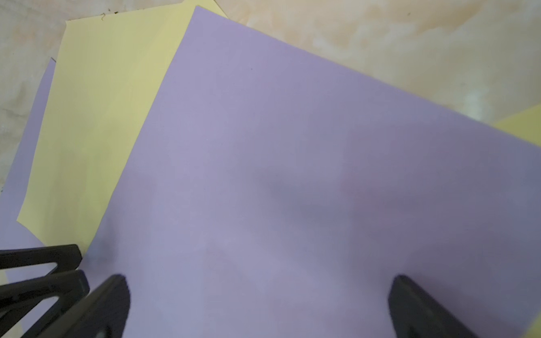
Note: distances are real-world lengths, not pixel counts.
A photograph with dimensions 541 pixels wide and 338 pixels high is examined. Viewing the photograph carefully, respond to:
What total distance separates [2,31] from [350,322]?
1.843ft

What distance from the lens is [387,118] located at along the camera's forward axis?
109 millimetres

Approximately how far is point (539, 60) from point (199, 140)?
147mm

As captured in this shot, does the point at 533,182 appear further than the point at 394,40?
No

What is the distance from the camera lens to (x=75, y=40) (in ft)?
0.82

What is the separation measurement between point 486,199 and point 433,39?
0.188 ft

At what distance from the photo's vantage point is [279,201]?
0.425 ft

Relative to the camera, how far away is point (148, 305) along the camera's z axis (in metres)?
0.17

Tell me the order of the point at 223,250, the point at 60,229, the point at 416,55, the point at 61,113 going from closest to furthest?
the point at 416,55, the point at 223,250, the point at 60,229, the point at 61,113

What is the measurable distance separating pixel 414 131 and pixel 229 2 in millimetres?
125

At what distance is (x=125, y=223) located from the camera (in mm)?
184

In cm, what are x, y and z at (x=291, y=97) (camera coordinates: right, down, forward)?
(1.0, -3.3, 13.1)

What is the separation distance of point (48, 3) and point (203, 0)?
0.27m

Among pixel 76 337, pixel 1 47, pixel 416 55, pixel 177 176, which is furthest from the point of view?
pixel 1 47

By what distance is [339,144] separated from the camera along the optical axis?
11.8 cm

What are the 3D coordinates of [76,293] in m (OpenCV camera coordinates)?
(-0.108, 0.064, 0.154)

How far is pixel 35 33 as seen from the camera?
30.8 cm

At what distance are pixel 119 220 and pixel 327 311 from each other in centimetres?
14.8

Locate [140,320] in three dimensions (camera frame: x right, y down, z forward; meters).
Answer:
(-0.079, 0.084, 0.169)

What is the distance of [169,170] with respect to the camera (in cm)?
16.7

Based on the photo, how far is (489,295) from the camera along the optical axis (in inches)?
3.62

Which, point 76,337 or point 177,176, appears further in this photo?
point 177,176

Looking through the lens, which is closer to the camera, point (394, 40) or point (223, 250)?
point (394, 40)
